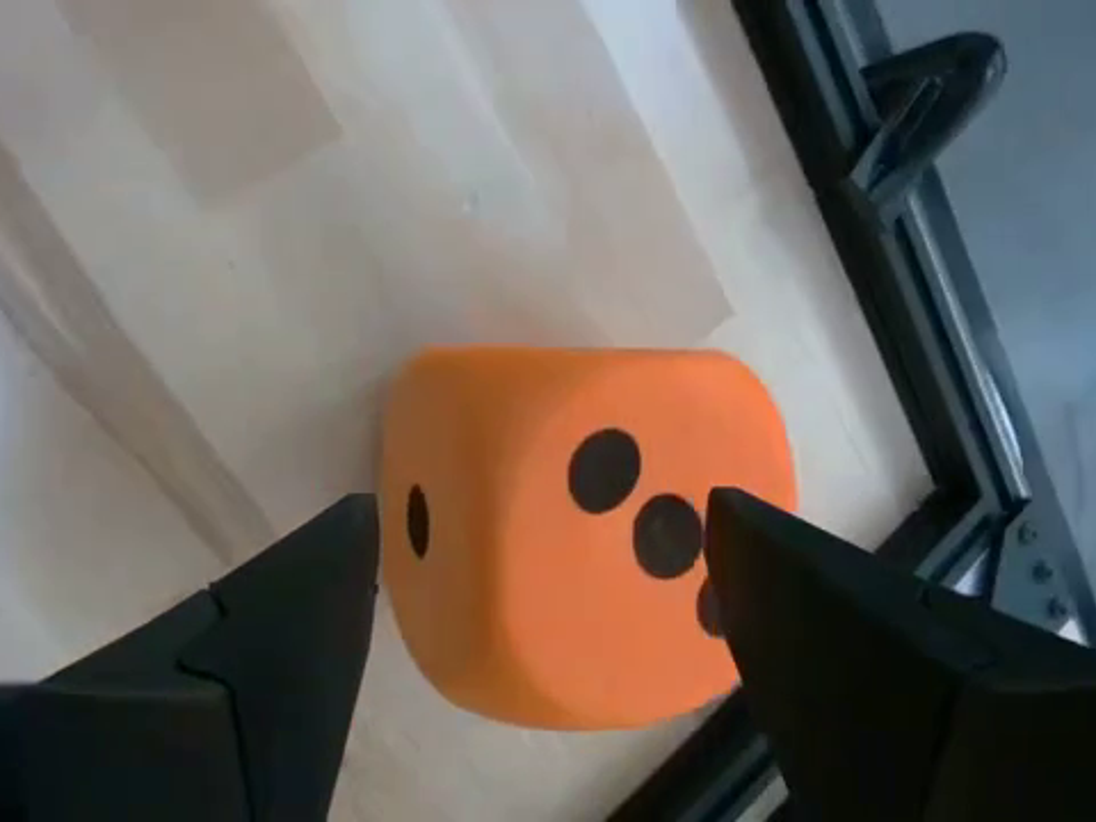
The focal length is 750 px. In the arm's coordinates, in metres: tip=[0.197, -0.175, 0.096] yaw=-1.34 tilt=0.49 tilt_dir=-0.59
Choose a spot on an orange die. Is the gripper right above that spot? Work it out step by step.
Orange die: at (562, 453)
Where the gripper would land: (466, 493)
Gap right in the picture ~ 0.015 m
Gap up in the picture ~ 0.009 m
Picture right, in the arm's axes = (cos(yaw), sin(yaw)) = (cos(-1.34), sin(-1.34)) = (0.229, -0.973)
Picture up, in the arm's axes = (-sin(yaw), cos(yaw)) = (0.973, 0.229)
Move = gap right * picture right + gap up * picture up = 0.015 * (0.229, -0.973) + 0.009 * (0.973, 0.229) = (0.012, -0.013) m
New position = tip + move = (0.197, -0.175) + (0.012, -0.013) = (0.209, -0.188) m
Distance to move = sqrt(0.012**2 + (-0.013)**2) = 0.018 m
Lined up (within 0.02 m)? 0.018 < 0.02, so yes
